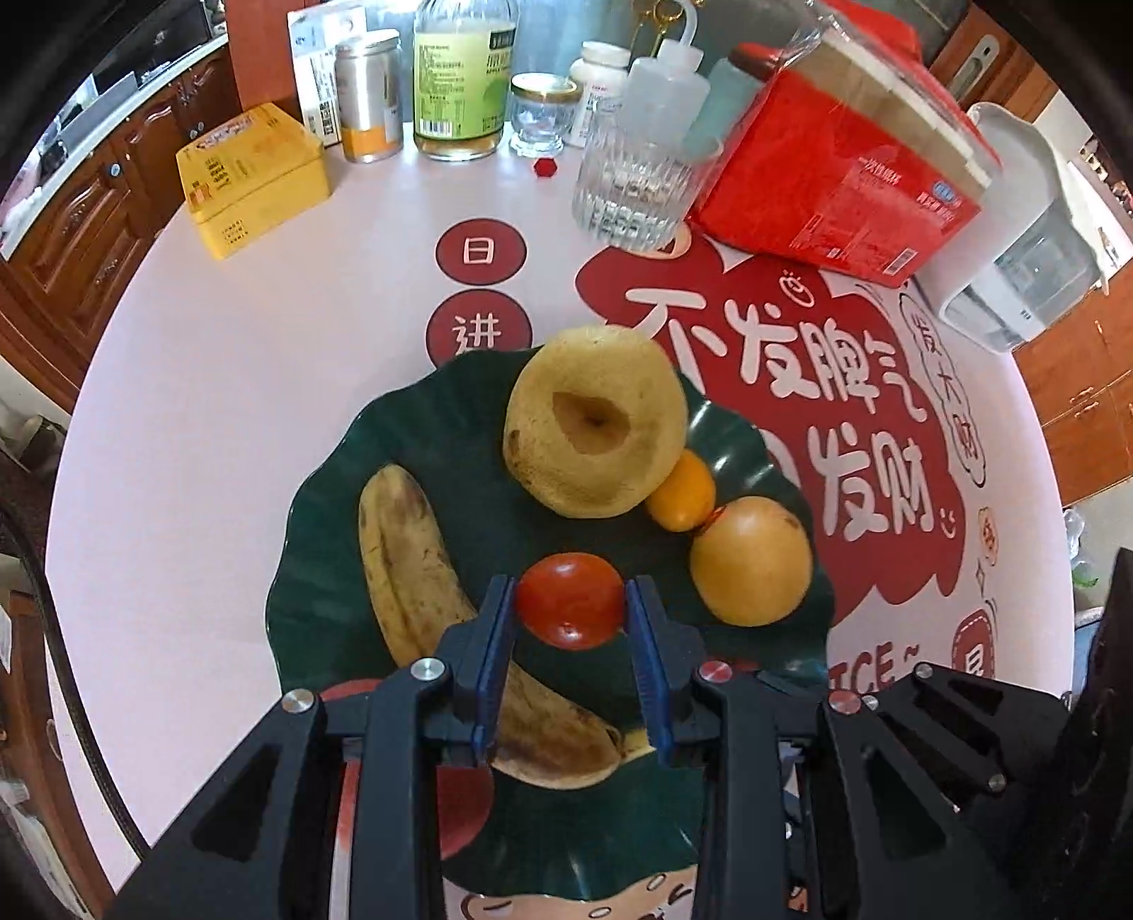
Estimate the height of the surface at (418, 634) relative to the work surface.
40 millimetres
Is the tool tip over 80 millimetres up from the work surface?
No
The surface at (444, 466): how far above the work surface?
18 millimetres
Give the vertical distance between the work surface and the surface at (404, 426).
26 millimetres
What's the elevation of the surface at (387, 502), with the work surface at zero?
34 millimetres
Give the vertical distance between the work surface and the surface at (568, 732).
37 millimetres
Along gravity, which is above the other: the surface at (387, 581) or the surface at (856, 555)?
The surface at (387, 581)
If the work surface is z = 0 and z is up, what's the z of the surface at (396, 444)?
25 millimetres
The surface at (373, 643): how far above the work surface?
21 millimetres
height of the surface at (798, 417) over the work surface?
0 millimetres
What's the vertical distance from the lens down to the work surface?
186 millimetres
